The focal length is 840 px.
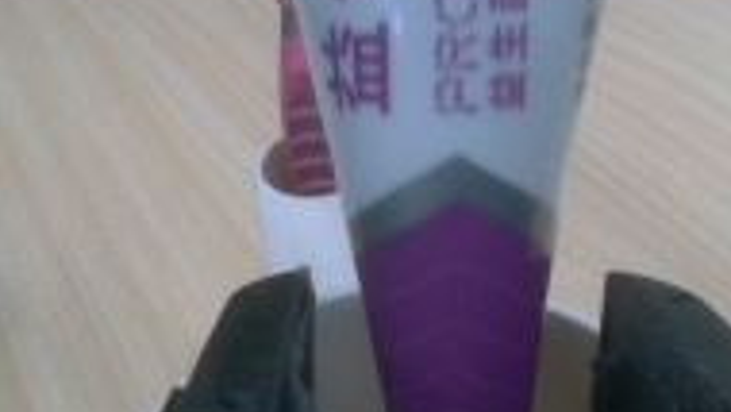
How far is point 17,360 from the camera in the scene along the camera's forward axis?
24.8 centimetres

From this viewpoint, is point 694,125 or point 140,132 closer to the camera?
point 694,125

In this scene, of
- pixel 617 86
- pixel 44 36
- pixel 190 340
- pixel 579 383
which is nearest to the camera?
pixel 579 383

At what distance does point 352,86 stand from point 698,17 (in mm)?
316

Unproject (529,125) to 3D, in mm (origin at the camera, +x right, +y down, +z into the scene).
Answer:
(12, -6, 64)

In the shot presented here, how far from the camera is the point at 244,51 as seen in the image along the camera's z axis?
14.13 inches

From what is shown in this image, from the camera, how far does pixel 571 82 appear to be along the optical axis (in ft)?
0.21

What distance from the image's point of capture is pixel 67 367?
0.24 m

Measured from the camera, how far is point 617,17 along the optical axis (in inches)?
13.68

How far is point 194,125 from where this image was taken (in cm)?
32.5

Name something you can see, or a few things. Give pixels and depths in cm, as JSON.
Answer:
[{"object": "toothpaste tube", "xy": [452, 206], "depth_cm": 6.4}]

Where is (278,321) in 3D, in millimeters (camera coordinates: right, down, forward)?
(-9, 12, 85)

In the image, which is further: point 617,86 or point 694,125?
point 617,86

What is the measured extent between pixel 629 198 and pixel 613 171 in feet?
0.04

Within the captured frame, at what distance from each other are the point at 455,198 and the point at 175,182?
0.25m

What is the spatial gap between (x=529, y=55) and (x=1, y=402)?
0.725 feet

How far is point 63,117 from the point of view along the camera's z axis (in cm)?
33.9

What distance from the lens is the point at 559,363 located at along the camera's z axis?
0.09m
